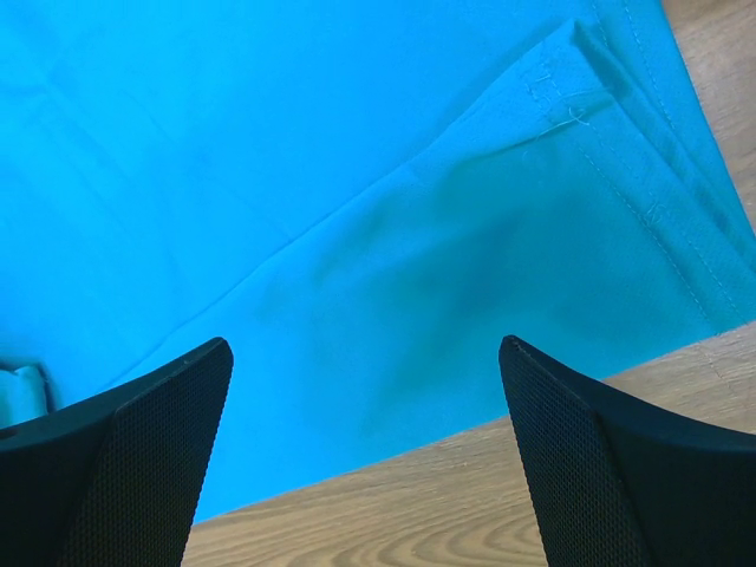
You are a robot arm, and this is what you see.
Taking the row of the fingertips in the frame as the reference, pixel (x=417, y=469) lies below it.
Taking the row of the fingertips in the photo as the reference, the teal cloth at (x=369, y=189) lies above it.
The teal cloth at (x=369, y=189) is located 0.079 m from the end effector's fingertips.
